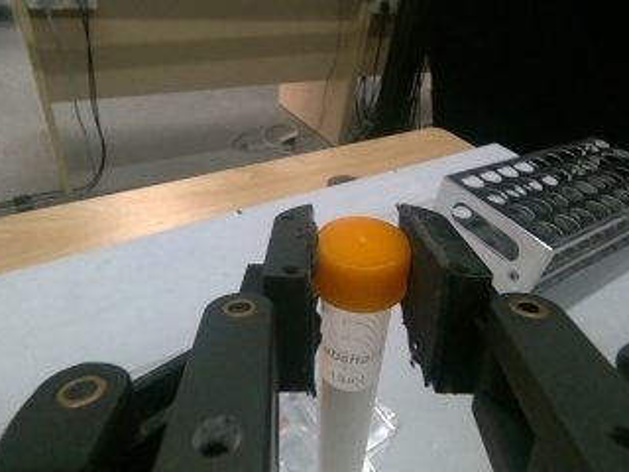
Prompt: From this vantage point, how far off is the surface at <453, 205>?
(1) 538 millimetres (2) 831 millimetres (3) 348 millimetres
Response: 3

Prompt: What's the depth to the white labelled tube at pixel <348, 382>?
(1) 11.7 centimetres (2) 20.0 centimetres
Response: 1

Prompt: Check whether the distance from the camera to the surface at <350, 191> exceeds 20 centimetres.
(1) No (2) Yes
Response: 2

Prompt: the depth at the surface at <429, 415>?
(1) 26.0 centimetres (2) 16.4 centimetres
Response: 1

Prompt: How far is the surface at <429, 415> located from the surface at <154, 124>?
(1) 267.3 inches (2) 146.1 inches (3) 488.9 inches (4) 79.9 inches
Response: 4

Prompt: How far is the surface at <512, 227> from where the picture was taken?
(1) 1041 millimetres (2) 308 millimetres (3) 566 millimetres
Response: 2

